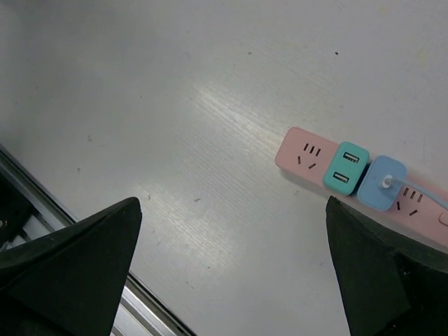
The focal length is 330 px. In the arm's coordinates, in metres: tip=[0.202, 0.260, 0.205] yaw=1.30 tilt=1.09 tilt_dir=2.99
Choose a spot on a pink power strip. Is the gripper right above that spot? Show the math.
Pink power strip: pixel (307, 152)
Where the gripper would land: (283, 222)
Error right in the image ≈ 0.029 m
Error up in the image ≈ 0.065 m
Image right, in the arm's axes = (cos(yaw), sin(yaw)) = (cos(1.30), sin(1.30)) = (0.267, 0.964)
Image up, in the arm's axes = (-sin(yaw), cos(yaw)) = (-0.964, 0.267)
Move = error right × image right + error up × image up = 0.029 × (0.267, 0.964) + 0.065 × (-0.964, 0.267) = (-0.055, 0.045) m
Goal = tip + move = (0.202, 0.260) + (-0.055, 0.045) = (0.147, 0.305) m
Distance to move = √((-0.055)² + 0.045²) = 0.071 m
Lined up (within 0.02 m)? 0.071 ≥ 0.02, so no
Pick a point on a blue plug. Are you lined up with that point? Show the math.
Blue plug: pixel (380, 184)
Where the gripper would land: (283, 222)
Error right in the image ≈ 0.085 m
Error up in the image ≈ 0.026 m
Image right, in the arm's axes = (cos(yaw), sin(yaw)) = (cos(1.30), sin(1.30)) = (0.267, 0.964)
Image up, in the arm's axes = (-sin(yaw), cos(yaw)) = (-0.964, 0.267)
Move = error right × image right + error up × image up = 0.085 × (0.267, 0.964) + 0.026 × (-0.964, 0.267) = (-0.002, 0.089) m
Goal = tip + move = (0.202, 0.260) + (-0.002, 0.089) = (0.200, 0.349) m
Distance to move = √((-0.002)² + 0.089²) = 0.089 m
Lined up (within 0.02 m)? 0.089 ≥ 0.02, so no
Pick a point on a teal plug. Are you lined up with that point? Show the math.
Teal plug: pixel (345, 168)
Where the gripper would land: (283, 222)
Error right in the image ≈ 0.060 m
Error up in the image ≈ 0.039 m
Image right, in the arm's axes = (cos(yaw), sin(yaw)) = (cos(1.30), sin(1.30)) = (0.267, 0.964)
Image up, in the arm's axes = (-sin(yaw), cos(yaw)) = (-0.964, 0.267)
Move = error right × image right + error up × image up = 0.060 × (0.267, 0.964) + 0.039 × (-0.964, 0.267) = (-0.022, 0.068) m
Goal = tip + move = (0.202, 0.260) + (-0.022, 0.068) = (0.180, 0.328) m
Distance to move = √((-0.022)² + 0.068²) = 0.071 m
Lined up (within 0.02 m)? 0.071 ≥ 0.02, so no
